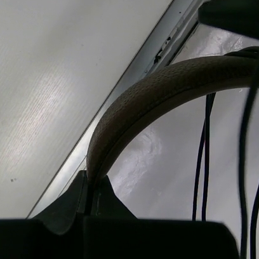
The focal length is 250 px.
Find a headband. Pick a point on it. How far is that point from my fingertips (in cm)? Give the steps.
Where the fingertips would meet: pixel (93, 177), depth ≈ 14.9 cm
Headband: pixel (167, 83), depth ≈ 10.2 cm
Ahead = object depth - fingertip depth = 10.2 - 14.9 = -4.7 cm
Right of the fingertips ≈ 3.2 cm
Down from the fingertips ≈ -4.4 cm
Total distance = sqrt(ahead^2 + right^2 + down^2) = sqrt((-4.7)^2 + 3.2^2 + (-4.4)^2) = 7.2 cm
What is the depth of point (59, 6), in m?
0.294
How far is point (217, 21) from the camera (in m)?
0.096
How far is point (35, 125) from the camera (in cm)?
32.9
